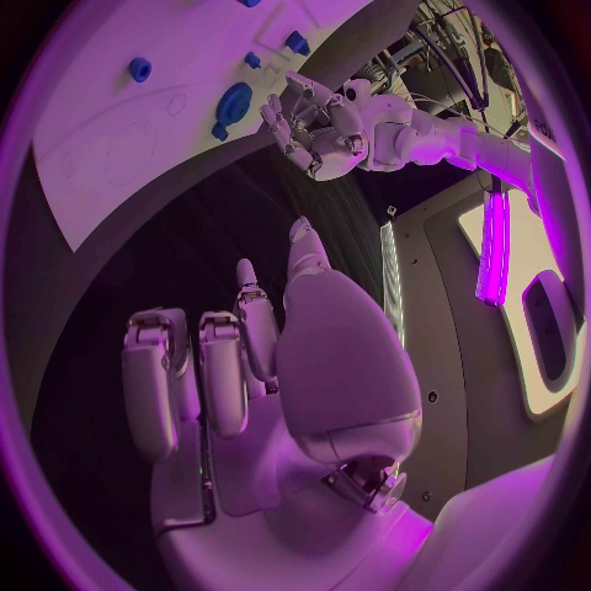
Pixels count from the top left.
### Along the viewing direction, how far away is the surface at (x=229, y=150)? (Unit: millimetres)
300

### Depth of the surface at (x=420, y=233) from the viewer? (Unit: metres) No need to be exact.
1.94

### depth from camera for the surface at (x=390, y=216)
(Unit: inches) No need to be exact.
106

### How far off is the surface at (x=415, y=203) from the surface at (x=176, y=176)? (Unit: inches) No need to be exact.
133

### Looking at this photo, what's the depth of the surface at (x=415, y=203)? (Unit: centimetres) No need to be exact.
230

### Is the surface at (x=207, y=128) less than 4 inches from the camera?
No.

